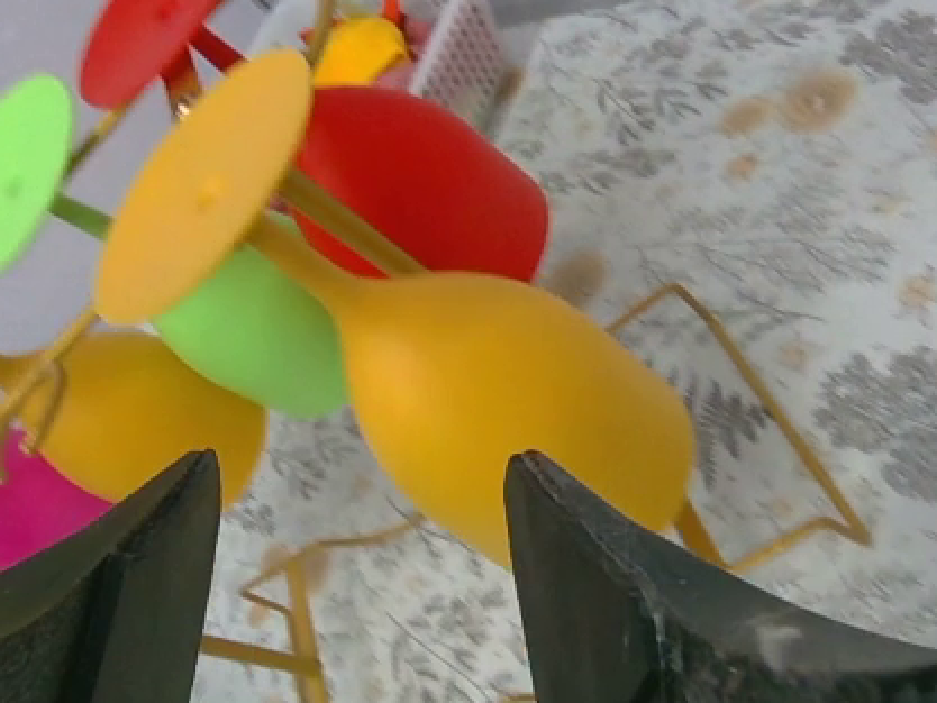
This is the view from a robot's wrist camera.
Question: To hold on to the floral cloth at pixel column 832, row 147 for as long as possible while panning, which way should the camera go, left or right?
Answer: right

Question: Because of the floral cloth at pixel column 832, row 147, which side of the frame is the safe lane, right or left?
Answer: left

